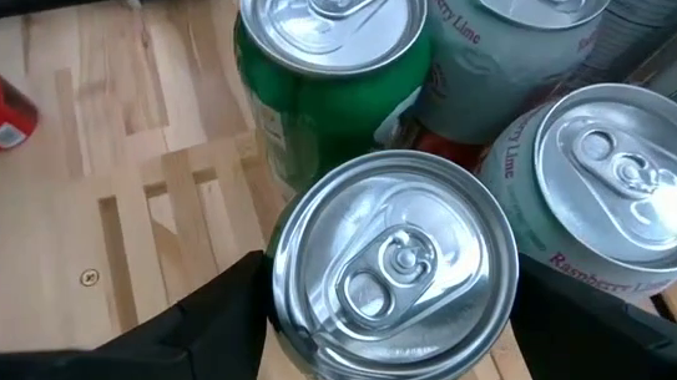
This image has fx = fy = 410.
[INFO] the green can seen at (x=387, y=268) → the Raspberry Lime can seen at (x=620, y=199) length: 2.5 inches
[INFO] dist pixel (x=162, y=302) to pixel (x=208, y=183): 2.6 inches
[INFO] pixel (x=353, y=114) distance from viewpoint: 4.7 inches
[INFO] the Raspberry Lime can seen at (x=620, y=199) z distance from camera: 3.9 inches
[INFO] more distant: the green can seen at (x=387, y=268) or pixel (x=125, y=337): the green can seen at (x=387, y=268)
[INFO] pixel (x=208, y=183) distance from viewpoint: 9.1 inches
